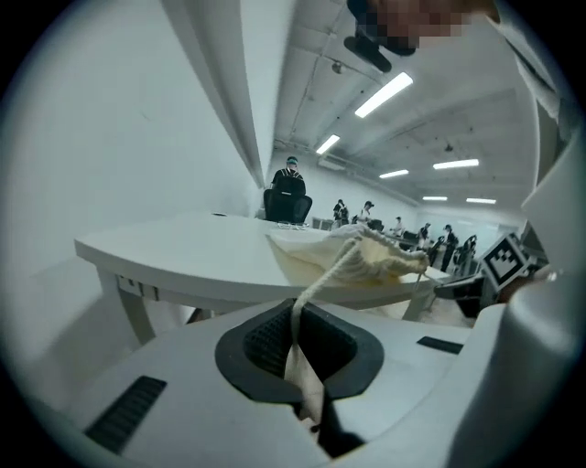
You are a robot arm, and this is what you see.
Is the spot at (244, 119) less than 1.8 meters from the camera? Yes.
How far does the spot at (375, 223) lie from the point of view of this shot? The spot at (375, 223) sits about 4.39 meters away.
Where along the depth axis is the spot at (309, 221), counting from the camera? Approximately 5.53 meters.
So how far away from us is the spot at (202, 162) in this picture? Somewhere near 0.66 meters.
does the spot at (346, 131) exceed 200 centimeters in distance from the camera Yes.
